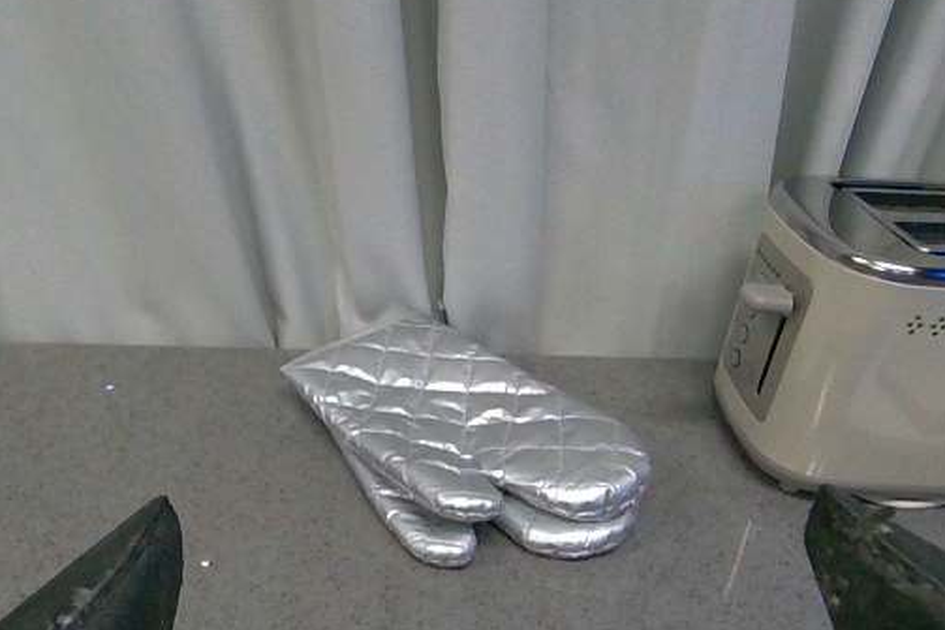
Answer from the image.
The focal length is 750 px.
The toaster — how far ahead of the fingertips along the approach axis (cm)? -> around 32.2 cm
Tell me the sideways distance I'd have to cover to line up with the toaster. [cm] -> 27.1 cm to the right
